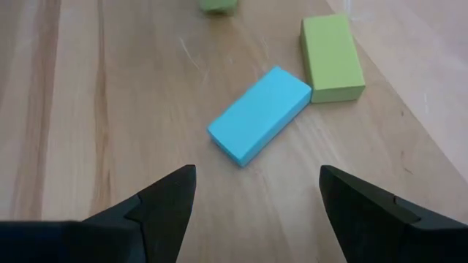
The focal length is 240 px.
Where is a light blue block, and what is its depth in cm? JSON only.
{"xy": [252, 120], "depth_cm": 13.7}
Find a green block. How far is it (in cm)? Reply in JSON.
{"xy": [333, 70], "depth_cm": 14.2}
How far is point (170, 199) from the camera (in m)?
0.07
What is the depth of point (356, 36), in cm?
16.7
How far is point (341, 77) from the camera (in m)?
0.14
